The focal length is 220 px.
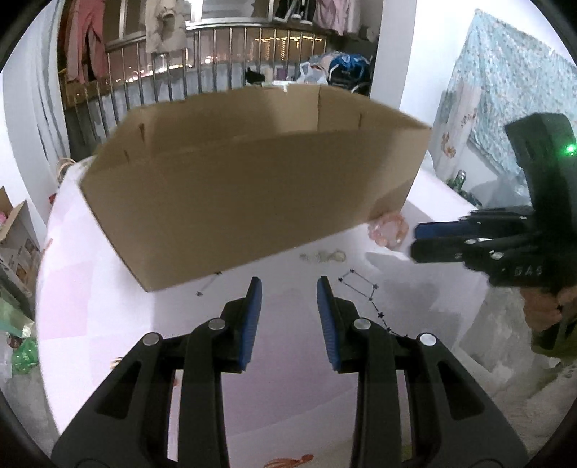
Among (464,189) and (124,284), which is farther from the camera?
(464,189)

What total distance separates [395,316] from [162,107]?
35.7 centimetres

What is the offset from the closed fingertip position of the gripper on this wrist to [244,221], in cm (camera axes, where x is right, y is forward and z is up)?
(-3.1, 2.1, 4.1)

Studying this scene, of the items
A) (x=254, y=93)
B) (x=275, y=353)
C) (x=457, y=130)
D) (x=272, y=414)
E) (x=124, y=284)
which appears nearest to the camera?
(x=272, y=414)

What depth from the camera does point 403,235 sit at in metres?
0.218

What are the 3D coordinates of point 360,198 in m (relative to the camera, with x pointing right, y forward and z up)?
(0.064, 0.195, 0.029)

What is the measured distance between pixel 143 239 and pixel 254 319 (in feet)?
0.298

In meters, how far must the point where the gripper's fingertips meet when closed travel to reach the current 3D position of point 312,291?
0.048

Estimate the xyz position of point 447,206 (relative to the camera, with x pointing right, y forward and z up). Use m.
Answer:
(0.242, 0.277, 0.036)

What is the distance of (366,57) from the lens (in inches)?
50.18

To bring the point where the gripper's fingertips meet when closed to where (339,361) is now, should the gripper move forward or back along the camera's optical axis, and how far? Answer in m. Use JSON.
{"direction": "back", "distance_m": 0.066}

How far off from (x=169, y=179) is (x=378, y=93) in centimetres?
150.8

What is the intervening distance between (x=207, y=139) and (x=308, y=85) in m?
0.183

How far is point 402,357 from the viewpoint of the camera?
0.063 metres

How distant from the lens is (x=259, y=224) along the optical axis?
160mm

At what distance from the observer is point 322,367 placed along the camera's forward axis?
129mm

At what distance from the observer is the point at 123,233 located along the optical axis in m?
0.110

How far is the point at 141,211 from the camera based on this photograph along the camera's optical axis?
0.108 metres

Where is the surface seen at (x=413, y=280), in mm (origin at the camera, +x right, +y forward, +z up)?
(117, 183, -48)

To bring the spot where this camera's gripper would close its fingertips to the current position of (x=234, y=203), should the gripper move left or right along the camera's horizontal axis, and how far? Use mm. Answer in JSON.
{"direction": "left", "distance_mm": 35}

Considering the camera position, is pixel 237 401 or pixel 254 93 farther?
pixel 254 93

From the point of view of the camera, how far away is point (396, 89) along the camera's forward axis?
1028mm

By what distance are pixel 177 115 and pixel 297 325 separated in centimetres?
29.5

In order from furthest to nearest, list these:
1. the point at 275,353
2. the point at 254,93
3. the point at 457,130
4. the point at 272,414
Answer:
1. the point at 457,130
2. the point at 254,93
3. the point at 275,353
4. the point at 272,414

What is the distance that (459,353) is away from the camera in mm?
129

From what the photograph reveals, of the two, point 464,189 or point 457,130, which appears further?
point 464,189

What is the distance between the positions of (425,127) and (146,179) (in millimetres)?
250
